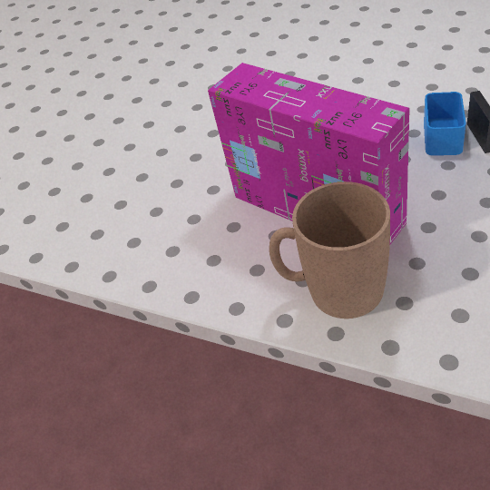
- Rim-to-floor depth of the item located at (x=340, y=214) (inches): 4.0
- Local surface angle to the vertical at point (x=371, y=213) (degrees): 1
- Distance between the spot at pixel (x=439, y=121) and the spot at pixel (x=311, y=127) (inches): 10.9
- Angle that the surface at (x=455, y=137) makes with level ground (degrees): 90
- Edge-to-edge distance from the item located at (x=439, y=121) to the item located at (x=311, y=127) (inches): 4.6
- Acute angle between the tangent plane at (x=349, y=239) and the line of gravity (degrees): 5
